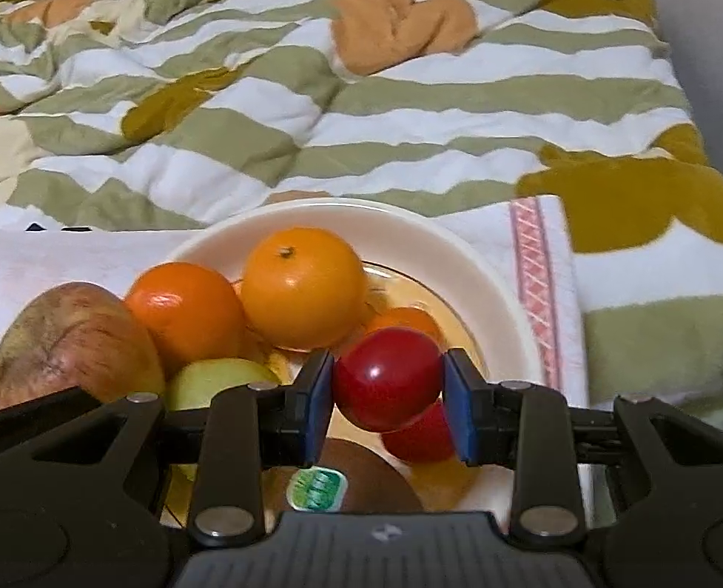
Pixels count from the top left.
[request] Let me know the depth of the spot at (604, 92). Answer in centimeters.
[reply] 61.4 centimetres
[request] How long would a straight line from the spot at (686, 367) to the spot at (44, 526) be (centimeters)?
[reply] 42.1 centimetres
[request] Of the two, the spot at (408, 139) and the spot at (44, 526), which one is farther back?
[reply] the spot at (408, 139)
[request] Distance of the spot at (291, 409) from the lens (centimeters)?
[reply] 11.0 centimetres
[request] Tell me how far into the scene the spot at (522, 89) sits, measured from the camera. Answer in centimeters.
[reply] 64.6 centimetres
